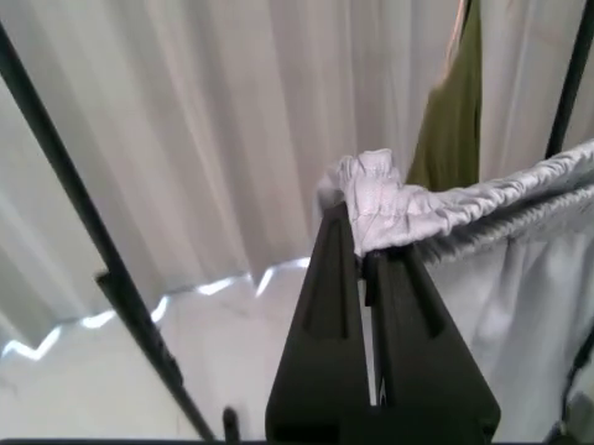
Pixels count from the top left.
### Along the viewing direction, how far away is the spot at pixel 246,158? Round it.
Roughly 4 ft

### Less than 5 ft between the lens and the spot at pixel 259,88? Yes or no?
Yes

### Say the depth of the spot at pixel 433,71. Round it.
Roughly 4 ft

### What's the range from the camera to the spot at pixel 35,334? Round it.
Roughly 5 ft

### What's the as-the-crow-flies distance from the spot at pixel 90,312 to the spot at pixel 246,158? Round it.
Roughly 3 ft

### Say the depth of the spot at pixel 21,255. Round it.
Roughly 4 ft

